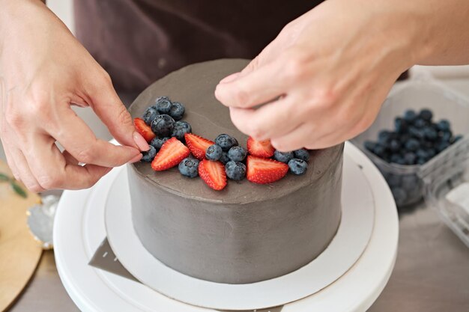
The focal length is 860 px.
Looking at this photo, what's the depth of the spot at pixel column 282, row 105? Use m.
~0.540 metres.
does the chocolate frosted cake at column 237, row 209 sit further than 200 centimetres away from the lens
No.
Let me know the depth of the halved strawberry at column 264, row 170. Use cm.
~62.9 centimetres.
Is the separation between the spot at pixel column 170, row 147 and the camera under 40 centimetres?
No.
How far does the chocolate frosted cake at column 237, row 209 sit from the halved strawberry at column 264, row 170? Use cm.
~3.5 centimetres.
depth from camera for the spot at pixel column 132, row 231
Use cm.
~71.4 centimetres.
